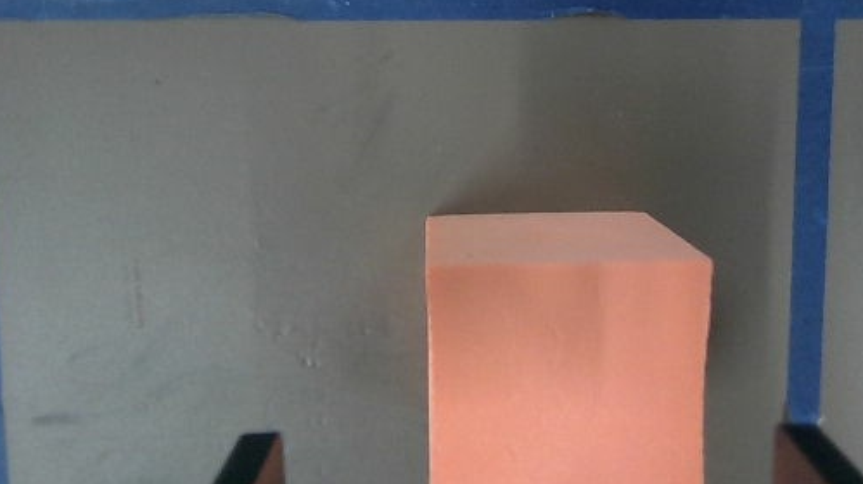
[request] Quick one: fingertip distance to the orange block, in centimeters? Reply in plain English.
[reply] The fingertips are 2.8 centimeters from the orange block.
